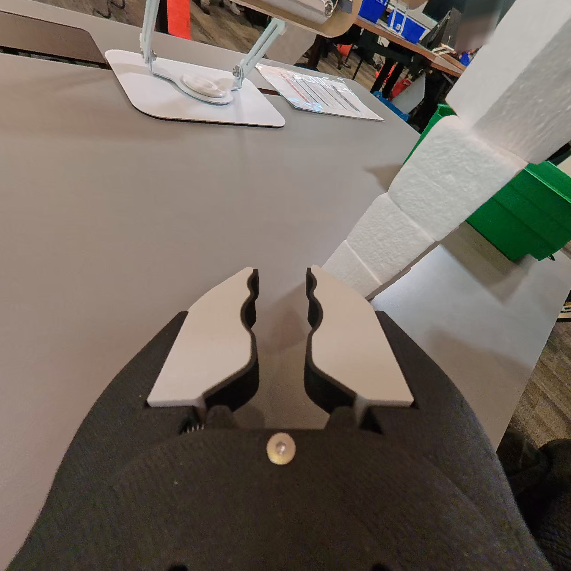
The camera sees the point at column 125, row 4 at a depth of 233 cm.
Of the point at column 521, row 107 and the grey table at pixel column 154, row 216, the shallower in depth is the point at column 521, row 107.
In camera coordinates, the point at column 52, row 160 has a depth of 21 cm.
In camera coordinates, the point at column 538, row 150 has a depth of 11 cm.
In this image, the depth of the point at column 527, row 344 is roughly 29 cm.
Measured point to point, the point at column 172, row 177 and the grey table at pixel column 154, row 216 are 6 cm apart.
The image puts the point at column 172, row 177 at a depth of 24 cm.
